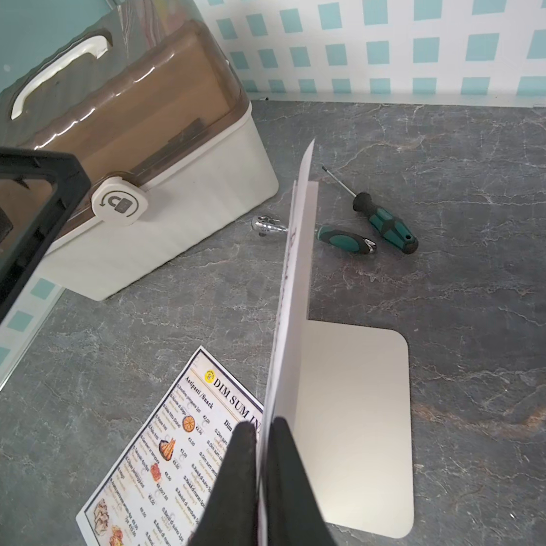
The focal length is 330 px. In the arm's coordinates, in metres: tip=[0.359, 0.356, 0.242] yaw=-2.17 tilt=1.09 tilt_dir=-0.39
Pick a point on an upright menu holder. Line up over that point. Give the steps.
Upright menu holder: pixel (357, 422)
Where the gripper would land: (262, 447)
Gap right in the image ≈ 0.002 m
Gap up in the image ≈ 0.040 m
Image right, in the arm's axes = (cos(yaw), sin(yaw)) = (cos(-2.17), sin(-2.17)) = (-0.564, -0.826)
Image up, in the arm's axes = (-sin(yaw), cos(yaw)) = (0.826, -0.564)
Move = gap right × image right + gap up × image up = 0.002 × (-0.564, -0.826) + 0.040 × (0.826, -0.564) = (0.032, -0.024) m
New position = tip + move = (0.359, 0.356) + (0.032, -0.024) = (0.391, 0.332) m
Distance to move = √(0.032² + (-0.024)²) = 0.040 m
Lined up already (within 0.02 m)? 0.040 ≥ 0.02, so no
